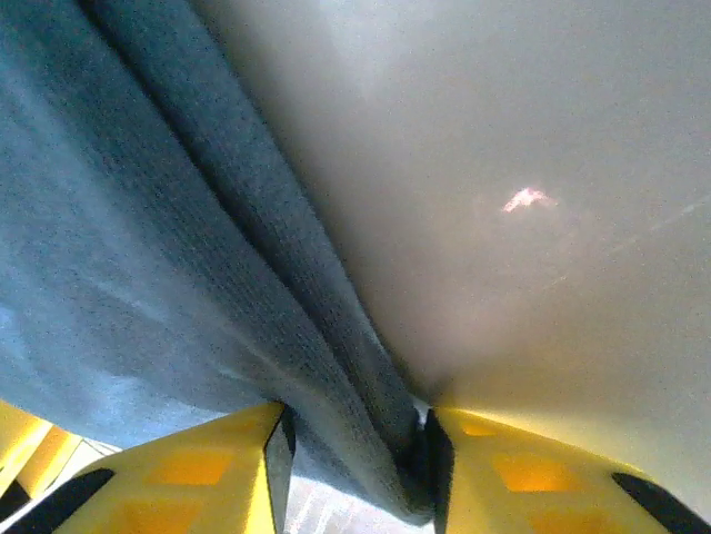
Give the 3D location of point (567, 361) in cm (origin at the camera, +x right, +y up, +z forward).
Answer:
(3.4, -1.5, 6.9)

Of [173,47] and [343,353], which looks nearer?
[173,47]

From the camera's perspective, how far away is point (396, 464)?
92 millimetres

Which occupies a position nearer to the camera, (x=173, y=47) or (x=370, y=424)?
(x=173, y=47)

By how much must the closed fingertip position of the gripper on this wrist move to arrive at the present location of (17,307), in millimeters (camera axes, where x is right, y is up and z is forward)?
(-88, 23, 17)

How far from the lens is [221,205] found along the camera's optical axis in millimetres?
72

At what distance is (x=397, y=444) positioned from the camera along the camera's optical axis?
0.091 meters

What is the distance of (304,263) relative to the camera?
71mm

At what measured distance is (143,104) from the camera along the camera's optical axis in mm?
64

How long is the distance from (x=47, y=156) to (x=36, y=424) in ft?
0.459

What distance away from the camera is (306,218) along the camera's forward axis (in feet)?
0.218

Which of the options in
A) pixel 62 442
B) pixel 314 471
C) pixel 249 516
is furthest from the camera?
pixel 62 442

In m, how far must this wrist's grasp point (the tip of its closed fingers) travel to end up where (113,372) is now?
0.068

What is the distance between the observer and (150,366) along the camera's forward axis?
107 mm

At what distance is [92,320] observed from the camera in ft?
0.352

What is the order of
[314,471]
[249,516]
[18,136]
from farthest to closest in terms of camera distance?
[314,471] > [18,136] > [249,516]

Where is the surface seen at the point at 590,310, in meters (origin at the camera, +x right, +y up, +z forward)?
(0.033, -0.006, 0.061)

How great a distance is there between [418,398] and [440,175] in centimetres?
5.3

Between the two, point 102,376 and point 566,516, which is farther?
point 102,376

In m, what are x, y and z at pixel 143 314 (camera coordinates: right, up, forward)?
(-0.048, -0.011, 0.100)

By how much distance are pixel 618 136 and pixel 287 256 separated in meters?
0.048

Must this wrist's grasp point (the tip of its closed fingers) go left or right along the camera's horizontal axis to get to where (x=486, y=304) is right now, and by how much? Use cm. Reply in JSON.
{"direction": "right", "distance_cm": 1.9}

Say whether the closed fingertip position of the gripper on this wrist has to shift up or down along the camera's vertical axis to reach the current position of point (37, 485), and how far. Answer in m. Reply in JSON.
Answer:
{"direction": "down", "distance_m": 0.071}

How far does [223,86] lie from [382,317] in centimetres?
4.6

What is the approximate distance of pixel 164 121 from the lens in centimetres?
6.5

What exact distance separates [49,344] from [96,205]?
0.204 ft
